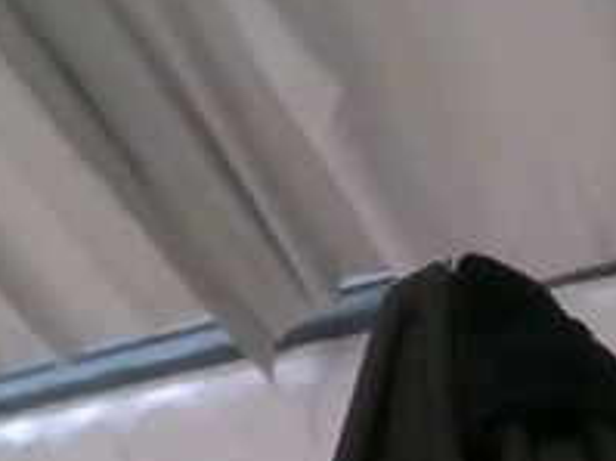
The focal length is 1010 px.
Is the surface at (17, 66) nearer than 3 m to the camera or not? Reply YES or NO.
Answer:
YES
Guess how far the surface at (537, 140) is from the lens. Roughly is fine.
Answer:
approximately 1.7 m
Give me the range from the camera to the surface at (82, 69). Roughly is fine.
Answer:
approximately 1.7 m
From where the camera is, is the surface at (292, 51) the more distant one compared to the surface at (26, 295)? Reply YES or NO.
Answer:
NO
